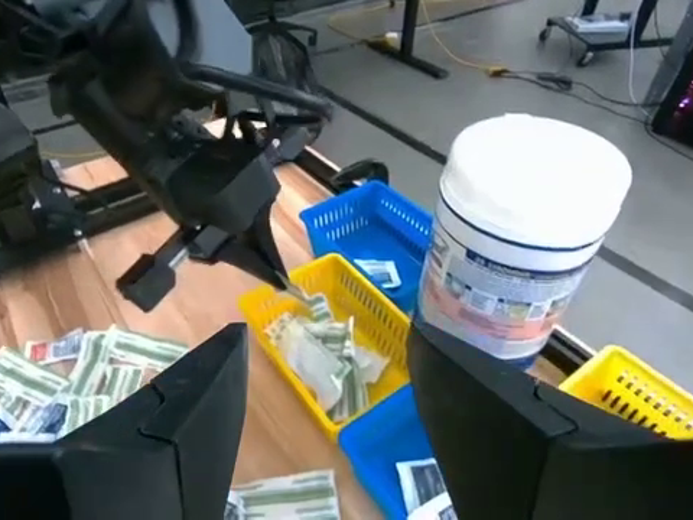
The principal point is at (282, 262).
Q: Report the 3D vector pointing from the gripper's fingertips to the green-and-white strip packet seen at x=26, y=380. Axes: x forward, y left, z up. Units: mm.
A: (313, 251, -92)
